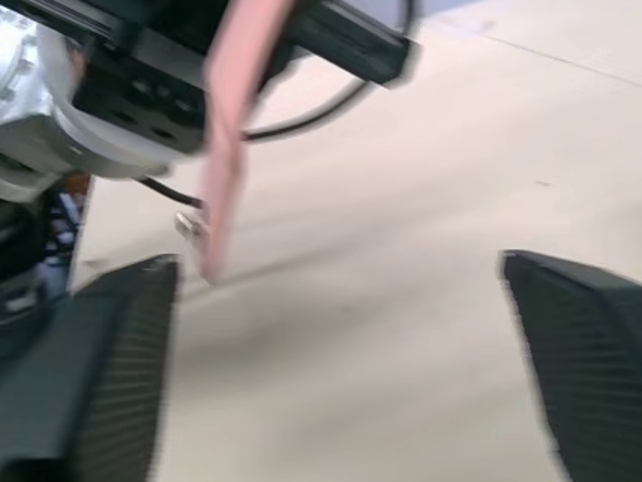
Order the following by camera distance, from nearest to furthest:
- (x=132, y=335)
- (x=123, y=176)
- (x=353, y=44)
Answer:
1. (x=132, y=335)
2. (x=353, y=44)
3. (x=123, y=176)

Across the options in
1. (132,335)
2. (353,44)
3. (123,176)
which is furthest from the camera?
(123,176)

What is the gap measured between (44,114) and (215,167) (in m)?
0.132

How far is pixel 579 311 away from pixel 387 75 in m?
0.097

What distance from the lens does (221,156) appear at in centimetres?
9.5

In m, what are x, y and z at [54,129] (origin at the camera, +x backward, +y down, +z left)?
(-0.204, -0.040, 0.096)

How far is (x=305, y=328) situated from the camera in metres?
0.264

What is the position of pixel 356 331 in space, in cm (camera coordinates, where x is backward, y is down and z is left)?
(-25.5, 3.8, -1.4)

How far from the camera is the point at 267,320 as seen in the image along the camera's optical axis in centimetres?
27.4

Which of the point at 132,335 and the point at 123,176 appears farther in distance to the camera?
the point at 123,176

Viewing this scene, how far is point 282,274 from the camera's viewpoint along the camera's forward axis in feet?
0.995

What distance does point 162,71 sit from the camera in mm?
129

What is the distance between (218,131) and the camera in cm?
9.3

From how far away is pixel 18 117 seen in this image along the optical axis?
0.202m

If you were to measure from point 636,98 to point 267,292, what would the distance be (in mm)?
268

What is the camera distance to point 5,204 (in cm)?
24.0

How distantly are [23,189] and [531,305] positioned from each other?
0.210 metres

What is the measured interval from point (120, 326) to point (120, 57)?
0.077 meters

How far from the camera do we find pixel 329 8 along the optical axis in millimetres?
148

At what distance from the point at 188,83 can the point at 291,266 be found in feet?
0.594

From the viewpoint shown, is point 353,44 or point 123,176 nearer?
point 353,44

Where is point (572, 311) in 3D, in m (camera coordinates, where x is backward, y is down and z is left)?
(-0.084, 0.010, -0.035)
